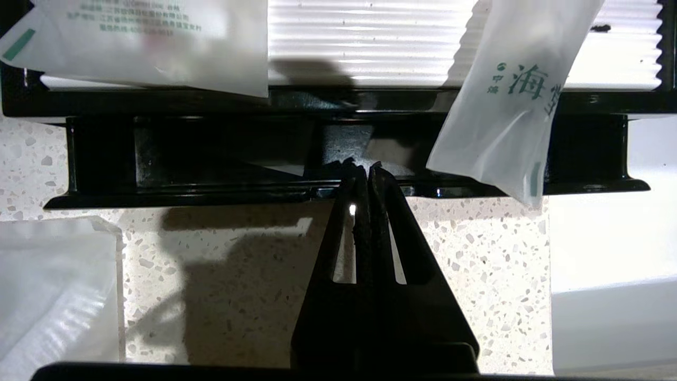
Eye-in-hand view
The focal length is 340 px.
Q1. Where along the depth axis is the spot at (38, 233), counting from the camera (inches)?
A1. Roughly 6 in from the viewpoint.

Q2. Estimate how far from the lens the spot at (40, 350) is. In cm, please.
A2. 15 cm, roughly.

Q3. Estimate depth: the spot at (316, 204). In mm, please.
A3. About 172 mm from the camera.

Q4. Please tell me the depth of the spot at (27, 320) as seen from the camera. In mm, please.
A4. Approximately 150 mm.

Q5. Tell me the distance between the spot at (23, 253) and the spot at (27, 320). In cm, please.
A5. Just about 3 cm.

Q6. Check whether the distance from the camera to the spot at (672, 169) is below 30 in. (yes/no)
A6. yes

